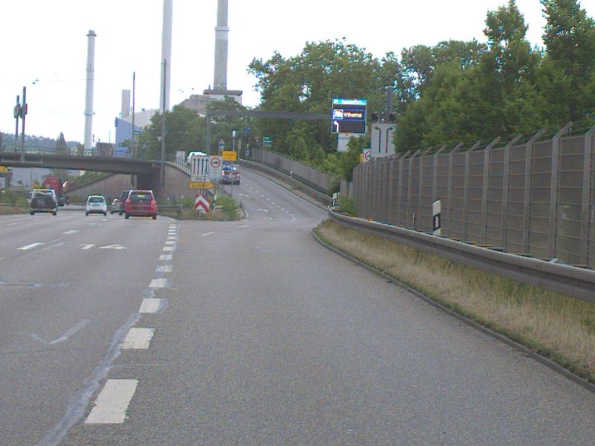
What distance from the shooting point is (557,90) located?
4353 cm

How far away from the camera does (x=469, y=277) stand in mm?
32434

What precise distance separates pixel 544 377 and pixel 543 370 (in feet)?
2.39

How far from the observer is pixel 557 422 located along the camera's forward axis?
46.4ft

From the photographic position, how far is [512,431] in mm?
13757

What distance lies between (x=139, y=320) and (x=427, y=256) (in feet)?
48.5

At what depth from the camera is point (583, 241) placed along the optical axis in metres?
27.2

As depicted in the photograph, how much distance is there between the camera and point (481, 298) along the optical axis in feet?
89.7

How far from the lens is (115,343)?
20.9 meters

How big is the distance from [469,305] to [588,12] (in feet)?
61.9

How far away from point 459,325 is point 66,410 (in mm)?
10218

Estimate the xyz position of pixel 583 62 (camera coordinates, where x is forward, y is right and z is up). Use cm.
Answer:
(4386, 578, 322)

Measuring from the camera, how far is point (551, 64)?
51369mm

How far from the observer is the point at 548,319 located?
886 inches

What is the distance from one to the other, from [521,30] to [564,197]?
23983 millimetres

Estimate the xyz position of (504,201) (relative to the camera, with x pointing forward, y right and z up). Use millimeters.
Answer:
(35244, 3354, 344)

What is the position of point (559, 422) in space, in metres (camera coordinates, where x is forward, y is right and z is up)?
(14.18, 1.72, -1.29)
